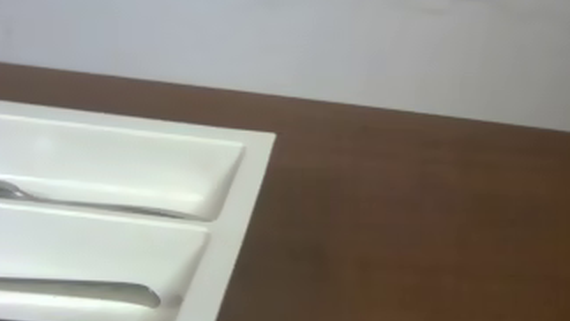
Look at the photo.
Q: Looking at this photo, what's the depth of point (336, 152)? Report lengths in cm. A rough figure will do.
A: 55 cm.
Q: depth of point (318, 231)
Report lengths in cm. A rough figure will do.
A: 44 cm.
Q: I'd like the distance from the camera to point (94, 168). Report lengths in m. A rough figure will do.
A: 0.46 m.
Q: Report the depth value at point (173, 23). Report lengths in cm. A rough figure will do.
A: 62 cm.
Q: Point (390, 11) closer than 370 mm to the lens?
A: No.
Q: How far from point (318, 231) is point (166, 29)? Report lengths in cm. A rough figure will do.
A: 30 cm.
